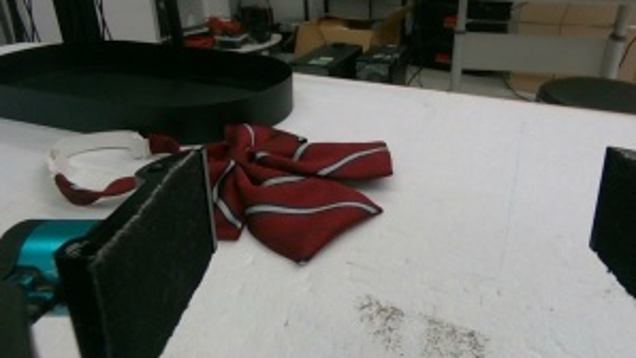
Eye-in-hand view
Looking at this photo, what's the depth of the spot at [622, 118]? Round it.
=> 0.36 metres
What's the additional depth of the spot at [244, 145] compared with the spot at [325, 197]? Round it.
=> 0.05 metres
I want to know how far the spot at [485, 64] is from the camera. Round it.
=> 1.83 metres
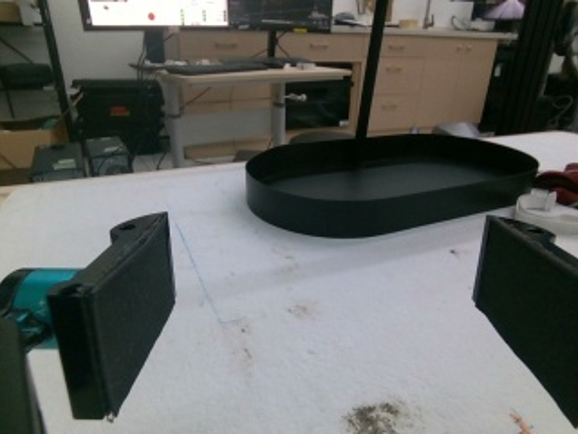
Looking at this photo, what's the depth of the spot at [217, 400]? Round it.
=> 0.16 metres
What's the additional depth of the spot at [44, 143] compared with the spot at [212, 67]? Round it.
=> 0.58 metres
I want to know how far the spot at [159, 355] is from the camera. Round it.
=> 0.19 metres
